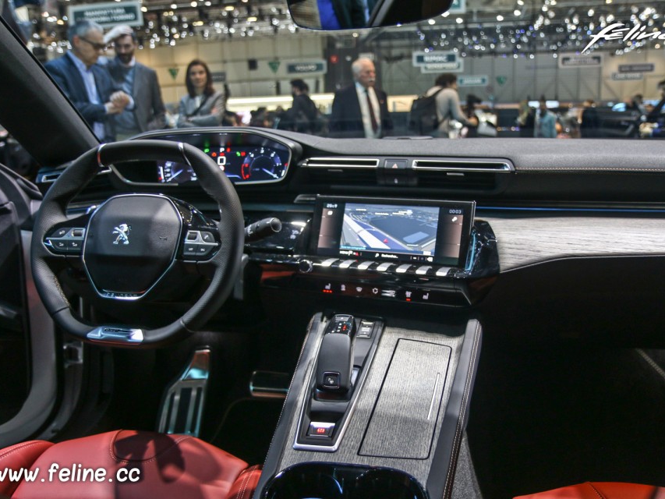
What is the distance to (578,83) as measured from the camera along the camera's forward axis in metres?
7.97

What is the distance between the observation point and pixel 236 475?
4.99ft

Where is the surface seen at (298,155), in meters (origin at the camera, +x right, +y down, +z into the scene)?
(-0.13, -0.35, 2.19)

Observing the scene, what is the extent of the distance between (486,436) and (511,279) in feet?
2.48

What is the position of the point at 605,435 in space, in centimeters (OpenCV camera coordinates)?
(109, 75, 231)

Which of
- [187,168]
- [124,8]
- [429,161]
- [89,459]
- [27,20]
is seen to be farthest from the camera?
[124,8]

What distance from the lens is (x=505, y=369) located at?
242 centimetres

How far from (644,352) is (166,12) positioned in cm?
1238

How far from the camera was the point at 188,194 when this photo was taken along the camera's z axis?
7.91 ft

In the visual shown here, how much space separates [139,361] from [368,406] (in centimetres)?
121

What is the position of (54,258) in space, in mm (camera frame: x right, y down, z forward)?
(-772, 25, 1627)

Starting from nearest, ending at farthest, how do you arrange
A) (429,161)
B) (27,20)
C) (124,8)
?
(429,161)
(27,20)
(124,8)

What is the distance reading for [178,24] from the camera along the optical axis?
488 inches

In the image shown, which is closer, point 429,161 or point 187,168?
point 429,161

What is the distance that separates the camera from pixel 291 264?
1986 millimetres

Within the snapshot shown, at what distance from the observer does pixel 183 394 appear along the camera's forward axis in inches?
93.1

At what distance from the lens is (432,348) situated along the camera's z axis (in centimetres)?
185

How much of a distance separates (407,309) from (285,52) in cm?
1037

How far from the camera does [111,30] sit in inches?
267

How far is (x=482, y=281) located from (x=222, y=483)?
95cm

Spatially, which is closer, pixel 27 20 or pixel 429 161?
pixel 429 161

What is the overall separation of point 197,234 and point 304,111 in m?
3.39

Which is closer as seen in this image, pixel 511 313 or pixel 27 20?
pixel 511 313
